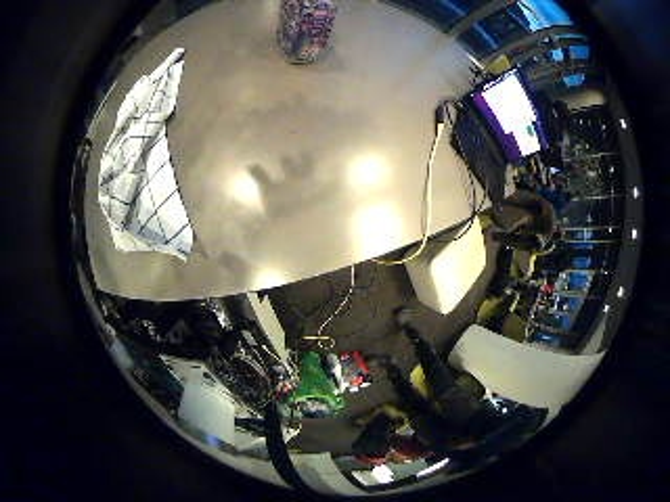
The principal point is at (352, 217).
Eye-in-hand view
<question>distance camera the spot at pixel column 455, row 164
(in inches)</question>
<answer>Around 13.9 inches</answer>
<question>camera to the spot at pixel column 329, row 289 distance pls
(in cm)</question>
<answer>Around 87.7 centimeters</answer>
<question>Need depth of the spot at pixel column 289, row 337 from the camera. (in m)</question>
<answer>Around 0.755 meters</answer>
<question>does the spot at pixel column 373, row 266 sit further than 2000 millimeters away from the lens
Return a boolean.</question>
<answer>False</answer>
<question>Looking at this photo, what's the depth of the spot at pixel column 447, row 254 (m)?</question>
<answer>Around 0.795 meters</answer>
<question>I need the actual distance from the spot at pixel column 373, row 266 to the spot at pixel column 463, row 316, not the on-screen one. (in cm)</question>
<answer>Around 157.6 centimeters</answer>
